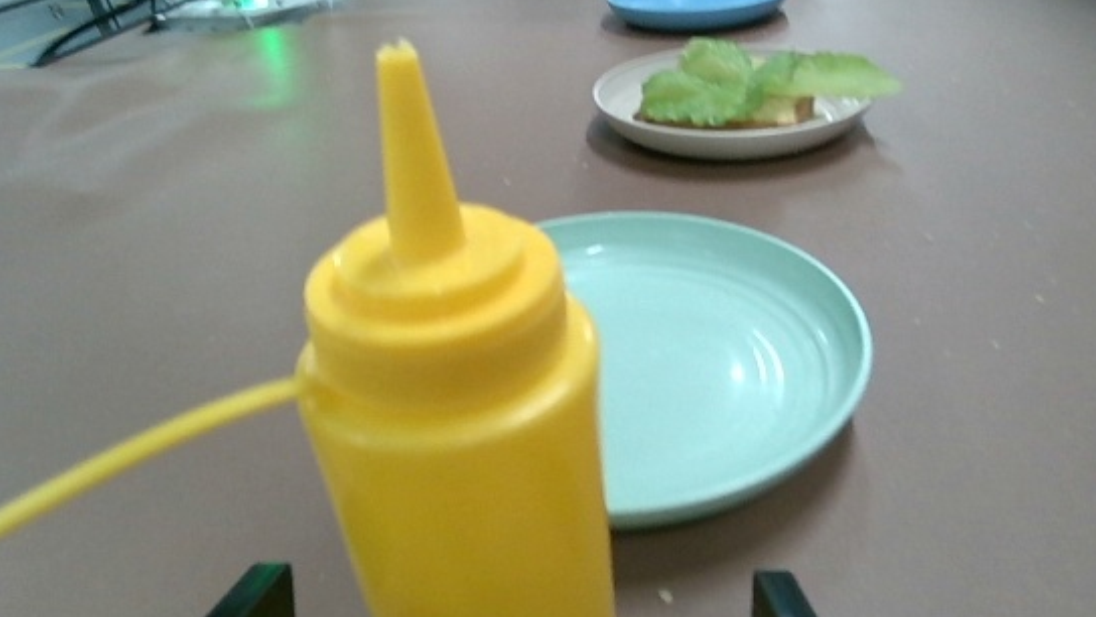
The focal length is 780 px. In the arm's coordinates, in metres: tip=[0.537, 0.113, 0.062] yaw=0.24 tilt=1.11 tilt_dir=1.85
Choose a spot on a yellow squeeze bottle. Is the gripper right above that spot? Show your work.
Yellow squeeze bottle: pixel (466, 480)
Going straight down, the gripper lands at: (530, 586)
Gap right in the picture ≈ 0.000 m
Gap up in the picture ≈ -0.029 m (measured in the arm's xy plane; from this camera angle, the point appears above the landing spot)
Picture right, in the arm's axes = (cos(yaw), sin(yaw)) = (cos(0.24), sin(0.24)) = (0.971, 0.238)
Picture up, in the arm's axes = (-sin(yaw), cos(yaw)) = (-0.238, 0.971)
Move = gap right × picture right + gap up × picture up = 0.000 × (0.971, 0.238) + (-0.029) × (-0.238, 0.971) = (0.007, -0.028) m
New position = tip + move = (0.537, 0.113) + (0.007, -0.028) = (0.544, 0.085) m
Distance to move = √(0.007² + (-0.028)²) = 0.029 m
Lined up (within 0.02 m)? 0.029 ≥ 0.02, so no
